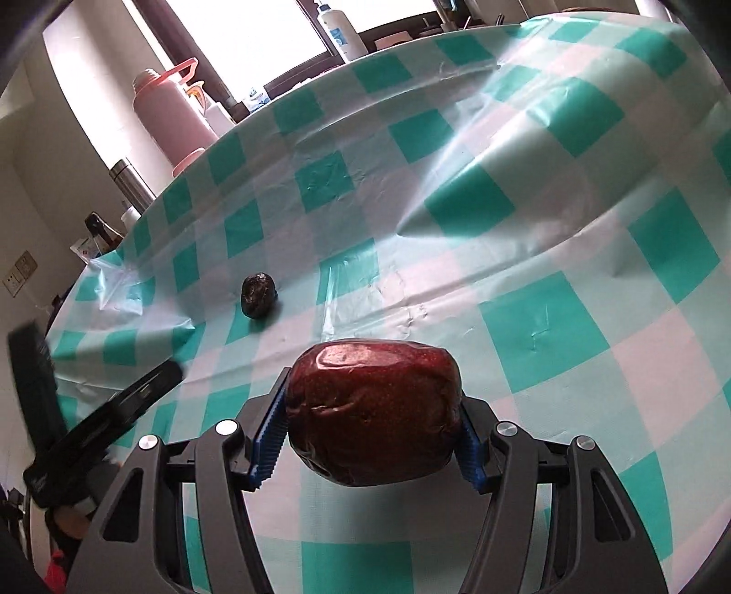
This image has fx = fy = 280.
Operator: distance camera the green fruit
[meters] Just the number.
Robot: not in view
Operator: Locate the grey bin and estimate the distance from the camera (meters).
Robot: not in the image
Operator: Of the shiny dark red fruit and pixel 308,134, which lies nearer to the camera?
Robot: shiny dark red fruit
Operator: Locate the pink flask with one point.
Robot: 168,114
Operator: Pixel 304,239 — depth, in meters? Just the number.
Robot: 0.272
